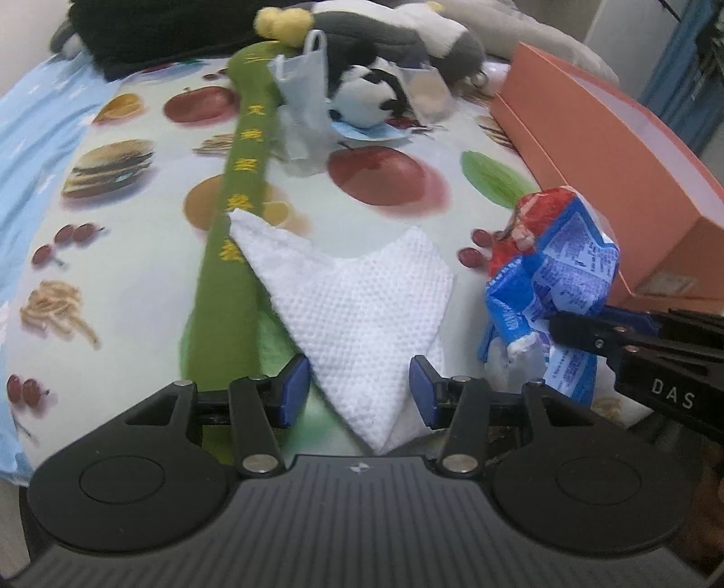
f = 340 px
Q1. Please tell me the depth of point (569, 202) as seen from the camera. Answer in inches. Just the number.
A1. 6.7

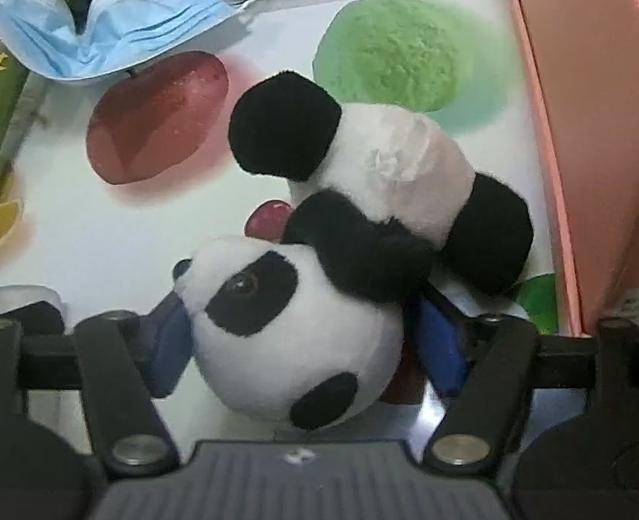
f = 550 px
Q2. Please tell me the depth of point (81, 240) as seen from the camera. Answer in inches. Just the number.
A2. 9.4

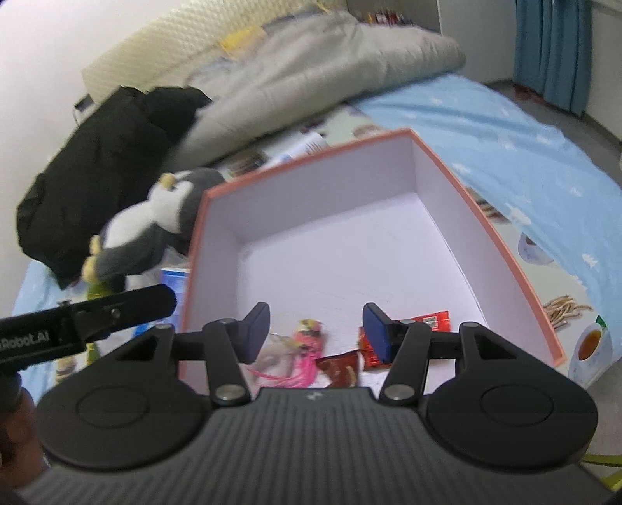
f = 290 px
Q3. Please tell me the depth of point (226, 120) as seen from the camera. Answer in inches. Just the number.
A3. 23.3

